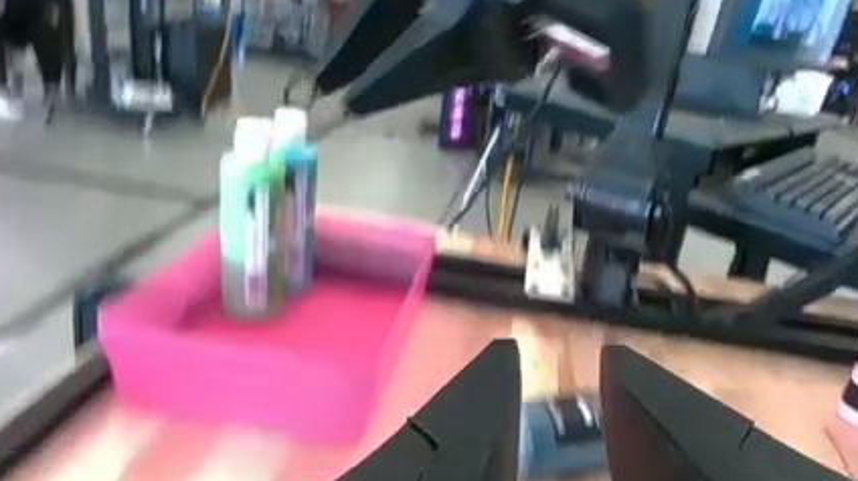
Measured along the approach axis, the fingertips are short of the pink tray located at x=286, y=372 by 0.26 meters.
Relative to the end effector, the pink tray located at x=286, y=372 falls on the left.
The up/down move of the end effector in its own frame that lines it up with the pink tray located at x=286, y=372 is 0.15 meters down.
